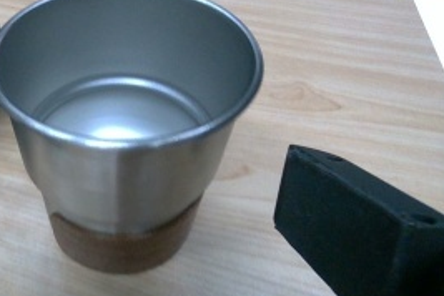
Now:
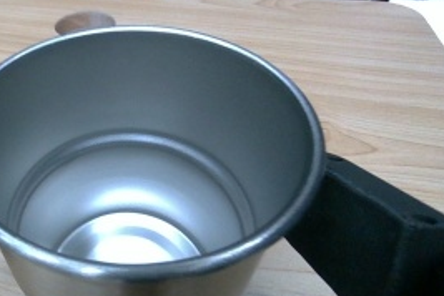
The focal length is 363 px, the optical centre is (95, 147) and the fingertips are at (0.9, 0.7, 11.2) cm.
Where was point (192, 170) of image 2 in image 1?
[170, 106]
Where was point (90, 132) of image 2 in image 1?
[93, 73]
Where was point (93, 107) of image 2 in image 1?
[96, 51]
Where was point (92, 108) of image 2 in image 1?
[95, 53]
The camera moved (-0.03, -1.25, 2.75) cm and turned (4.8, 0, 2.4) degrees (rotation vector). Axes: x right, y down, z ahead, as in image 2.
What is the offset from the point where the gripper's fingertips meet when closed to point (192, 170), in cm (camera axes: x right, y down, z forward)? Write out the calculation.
Match in image 1: (170, 106)
Lens distortion: small
Corrected for the turn = (170, 106) rotated by (-4.8, 0, -2.4) degrees = (168, 133)
Parallax in y = 133 − 170 = -37 px
Pixels from centre = 133 − 147 = -14 px
Depth = (focal length × move down − pixels from centre × move ahead) / parallax = (363 × (-1.25) − (-14) × 2.75) / (-37) = (-453.75 − (-38.5)) / (-37) = -415.25 / (-37) = 11.2 cm
Right of the camera = (x − centre x) × depth / focal length = (192 − 95) × 11.2 / 363 = 3.0 cm
Down from the camera = (y − centre y) × depth / focal length = (170 − 147) × 11.2 / 363 = 0.7 cm
Offset = (right, down, depth) − fingertips = (3.0, 0.7, 11.2) − (0.9, 0.7, 11.2) = (2.1, 0.0, 0.0) cm
Between the fingers? maybe
